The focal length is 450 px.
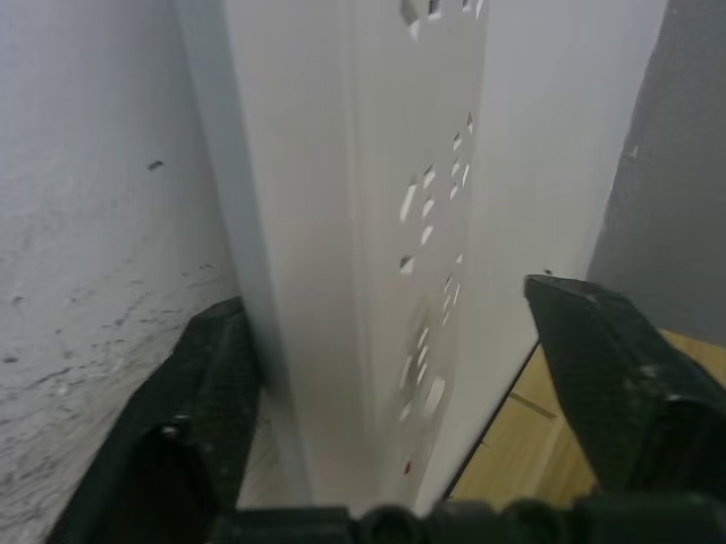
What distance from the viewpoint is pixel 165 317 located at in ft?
0.307

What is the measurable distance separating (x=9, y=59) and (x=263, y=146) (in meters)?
0.038

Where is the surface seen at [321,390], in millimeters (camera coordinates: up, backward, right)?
(-23, -89, -9)

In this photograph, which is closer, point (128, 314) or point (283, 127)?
point (283, 127)

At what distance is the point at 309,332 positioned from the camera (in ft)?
0.267

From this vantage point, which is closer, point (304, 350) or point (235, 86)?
point (235, 86)

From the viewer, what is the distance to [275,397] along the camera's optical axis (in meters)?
0.090

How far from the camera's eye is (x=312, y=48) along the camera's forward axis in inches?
2.51

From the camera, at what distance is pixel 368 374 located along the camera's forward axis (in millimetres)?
91

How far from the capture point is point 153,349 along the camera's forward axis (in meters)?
0.094

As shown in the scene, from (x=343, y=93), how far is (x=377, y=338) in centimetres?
4.7

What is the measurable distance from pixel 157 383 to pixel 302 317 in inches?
1.00

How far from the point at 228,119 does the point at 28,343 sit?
5.2 centimetres

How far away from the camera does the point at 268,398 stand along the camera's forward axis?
0.092m

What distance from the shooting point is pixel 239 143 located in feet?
0.206

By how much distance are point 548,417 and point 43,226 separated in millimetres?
360

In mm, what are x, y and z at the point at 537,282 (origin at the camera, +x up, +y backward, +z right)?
(-2, -96, 37)

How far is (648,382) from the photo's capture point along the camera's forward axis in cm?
6.2

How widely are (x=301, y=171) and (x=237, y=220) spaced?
1.3 cm

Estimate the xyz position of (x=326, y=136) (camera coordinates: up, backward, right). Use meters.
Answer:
(0.021, -0.070, -0.006)

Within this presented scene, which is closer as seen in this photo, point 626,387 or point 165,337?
point 626,387
